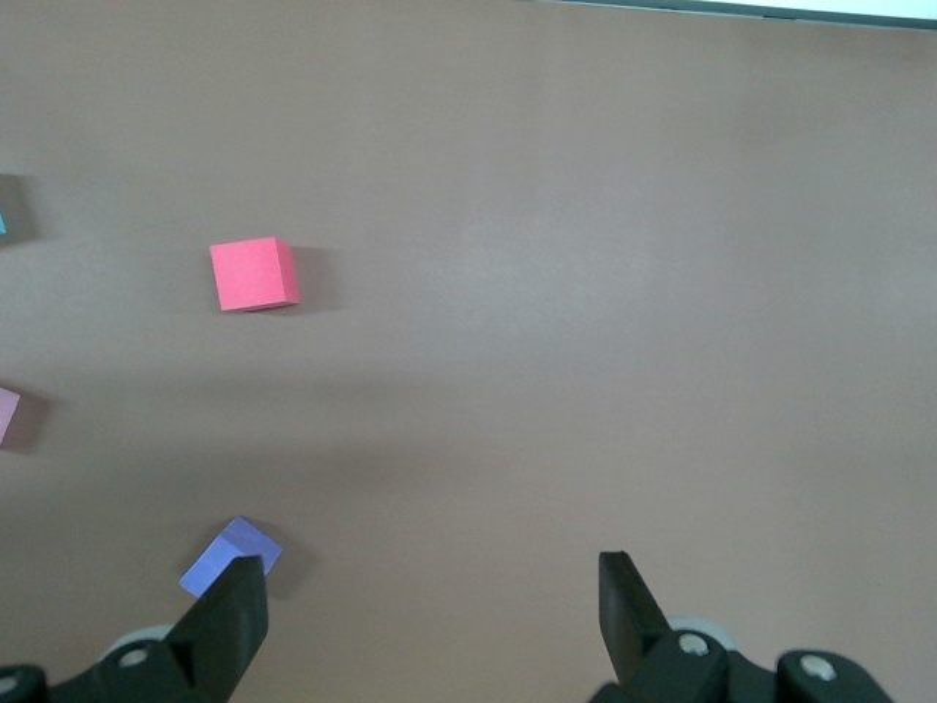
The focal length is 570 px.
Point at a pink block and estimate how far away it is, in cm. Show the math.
Location: (255, 270)
Edges: (250, 241), (260, 307)
Size in the image = √((260 − 250)² + (307 − 241)²) = 67 px
Real size ≈ 6.1 cm
Distance from the camera = focal length × real size ÷ size in the image = 570 × 6.1 ÷ 67 = 51.9 cm
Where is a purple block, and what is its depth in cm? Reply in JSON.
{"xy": [239, 541], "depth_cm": 54.2}
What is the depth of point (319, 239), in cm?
57.2
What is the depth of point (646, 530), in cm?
61.0
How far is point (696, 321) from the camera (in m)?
0.60
